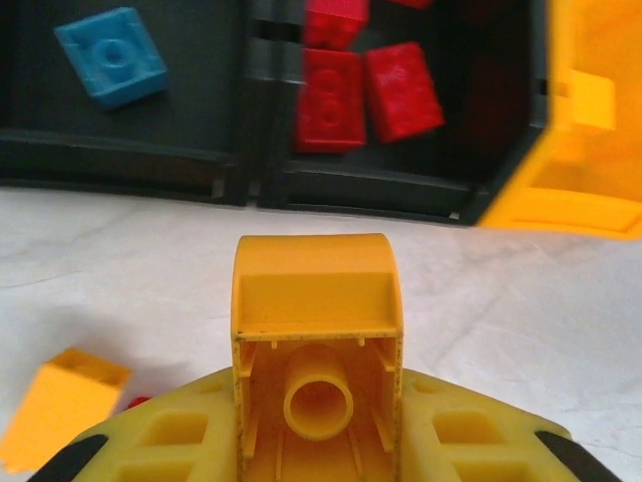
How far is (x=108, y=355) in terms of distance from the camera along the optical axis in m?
0.188

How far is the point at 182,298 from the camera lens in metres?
0.199

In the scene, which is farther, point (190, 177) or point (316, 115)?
point (316, 115)

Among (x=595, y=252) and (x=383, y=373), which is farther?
(x=595, y=252)

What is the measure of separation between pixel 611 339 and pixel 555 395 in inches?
2.41

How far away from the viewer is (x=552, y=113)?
0.167 meters

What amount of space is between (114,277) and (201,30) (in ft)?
0.443

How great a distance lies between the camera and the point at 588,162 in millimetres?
263

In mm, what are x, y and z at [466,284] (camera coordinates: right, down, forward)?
(94, 26, 245)

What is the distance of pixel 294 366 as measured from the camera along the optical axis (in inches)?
3.02

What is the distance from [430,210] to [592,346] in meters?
0.173

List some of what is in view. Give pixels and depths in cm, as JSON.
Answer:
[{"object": "containers", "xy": [131, 166], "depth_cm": 15.9}, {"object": "yellow-orange plastic brick", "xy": [316, 336], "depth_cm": 6.9}]

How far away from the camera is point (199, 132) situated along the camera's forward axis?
202 mm

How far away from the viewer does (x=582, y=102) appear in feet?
0.764

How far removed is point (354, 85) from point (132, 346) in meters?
0.172

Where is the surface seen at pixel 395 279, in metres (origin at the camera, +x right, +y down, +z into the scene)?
(0.015, 0.007, 0.073)

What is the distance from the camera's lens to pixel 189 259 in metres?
0.201

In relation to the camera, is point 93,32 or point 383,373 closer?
point 383,373
